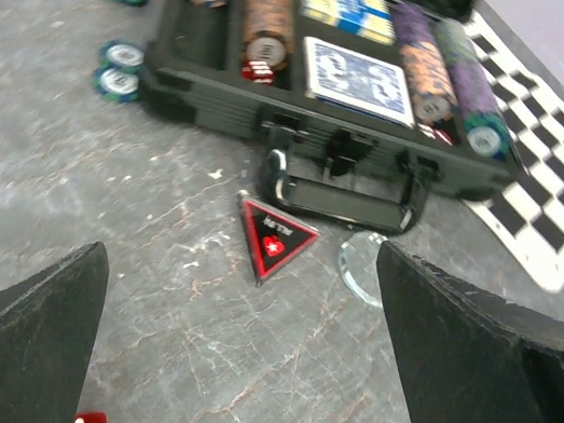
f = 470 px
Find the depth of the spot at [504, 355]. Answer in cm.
8.1 cm.
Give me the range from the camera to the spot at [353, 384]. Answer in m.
0.299 m.
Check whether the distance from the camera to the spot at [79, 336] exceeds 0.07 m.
Yes.
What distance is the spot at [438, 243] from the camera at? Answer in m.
0.402 m.
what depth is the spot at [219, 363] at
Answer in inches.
10.6 in.
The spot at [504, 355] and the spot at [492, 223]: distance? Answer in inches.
15.6 in.
